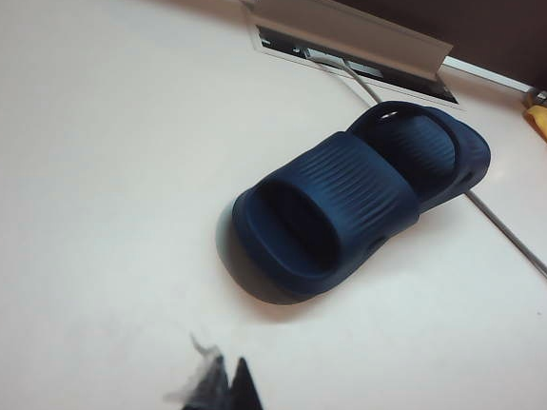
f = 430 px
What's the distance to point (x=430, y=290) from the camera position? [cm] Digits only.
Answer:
41.1
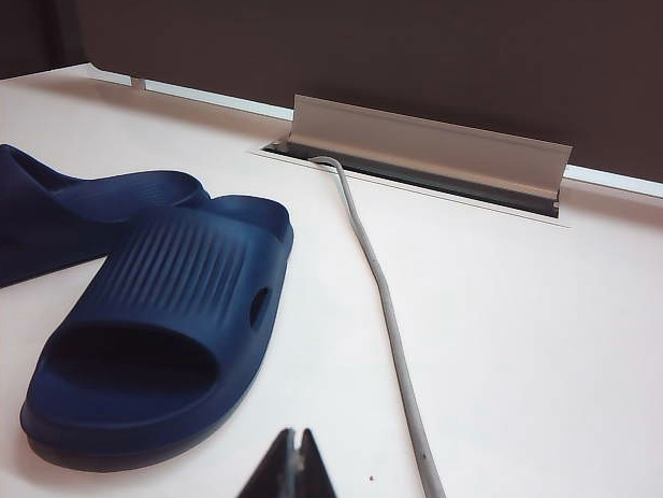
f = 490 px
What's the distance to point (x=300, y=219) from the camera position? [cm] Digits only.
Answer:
48.6
